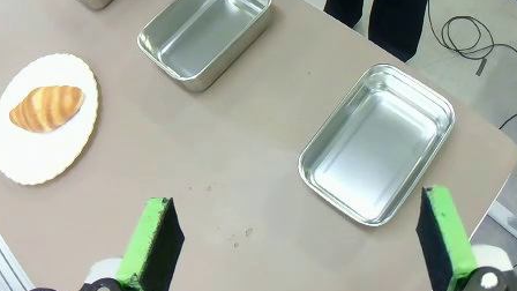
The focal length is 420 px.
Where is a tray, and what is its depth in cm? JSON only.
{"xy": [367, 157], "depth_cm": 52.4}
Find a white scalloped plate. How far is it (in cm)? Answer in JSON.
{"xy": [30, 157], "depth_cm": 56.1}
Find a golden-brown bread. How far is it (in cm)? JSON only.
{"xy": [49, 107], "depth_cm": 56.3}
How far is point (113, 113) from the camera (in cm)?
58.6
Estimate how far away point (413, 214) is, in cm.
49.1
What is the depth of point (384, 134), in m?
0.533
